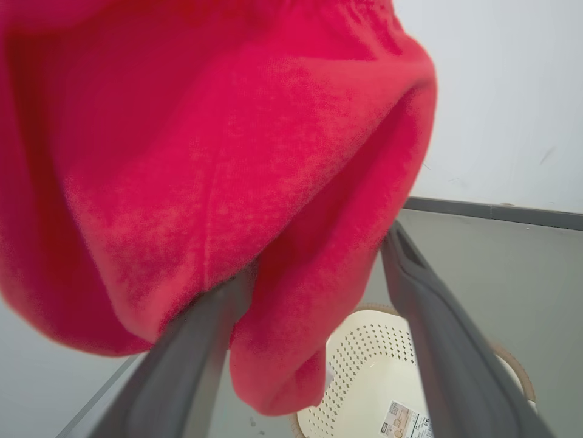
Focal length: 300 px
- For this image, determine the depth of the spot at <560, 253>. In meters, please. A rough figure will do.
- 0.56 m
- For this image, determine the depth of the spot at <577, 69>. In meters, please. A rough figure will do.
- 0.48 m
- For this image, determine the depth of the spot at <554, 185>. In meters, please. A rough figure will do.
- 0.61 m
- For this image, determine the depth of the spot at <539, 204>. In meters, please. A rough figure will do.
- 0.65 m
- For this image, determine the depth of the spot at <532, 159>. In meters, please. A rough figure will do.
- 0.61 m
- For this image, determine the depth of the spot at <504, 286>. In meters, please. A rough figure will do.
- 0.55 m
